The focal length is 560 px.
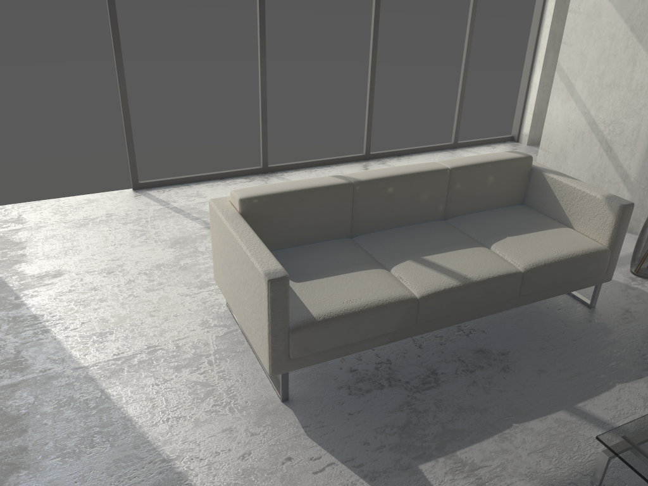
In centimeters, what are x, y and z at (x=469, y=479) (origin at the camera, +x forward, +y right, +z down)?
(195, 51, 83)

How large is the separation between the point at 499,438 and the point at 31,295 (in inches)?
93.0

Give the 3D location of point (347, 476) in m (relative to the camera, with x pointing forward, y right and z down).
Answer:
(1.95, 0.08, 0.81)

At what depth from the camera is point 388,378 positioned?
241cm

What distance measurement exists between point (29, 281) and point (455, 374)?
227cm

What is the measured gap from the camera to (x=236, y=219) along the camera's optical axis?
240 cm

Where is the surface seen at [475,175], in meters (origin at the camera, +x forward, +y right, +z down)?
(2.97, 0.80, -0.36)

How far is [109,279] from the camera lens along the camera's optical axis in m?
3.07

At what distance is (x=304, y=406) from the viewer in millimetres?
2249

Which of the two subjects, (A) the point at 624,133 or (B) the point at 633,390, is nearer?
(B) the point at 633,390

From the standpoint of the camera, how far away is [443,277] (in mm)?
2445

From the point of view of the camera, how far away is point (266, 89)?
14.2ft

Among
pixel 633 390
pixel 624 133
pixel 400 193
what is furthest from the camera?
pixel 624 133

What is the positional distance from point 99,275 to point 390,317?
172cm

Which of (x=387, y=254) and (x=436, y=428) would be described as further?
(x=387, y=254)

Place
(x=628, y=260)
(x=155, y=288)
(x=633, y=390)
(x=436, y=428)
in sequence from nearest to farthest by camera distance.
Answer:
(x=436, y=428) < (x=633, y=390) < (x=155, y=288) < (x=628, y=260)

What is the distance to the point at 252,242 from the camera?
222 cm

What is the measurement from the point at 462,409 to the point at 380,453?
0.42 meters

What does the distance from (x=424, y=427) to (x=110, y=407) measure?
1.23 meters

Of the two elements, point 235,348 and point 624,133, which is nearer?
point 235,348

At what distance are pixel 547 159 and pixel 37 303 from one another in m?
3.66

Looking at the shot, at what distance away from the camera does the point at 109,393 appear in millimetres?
2280

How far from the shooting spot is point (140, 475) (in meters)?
1.93
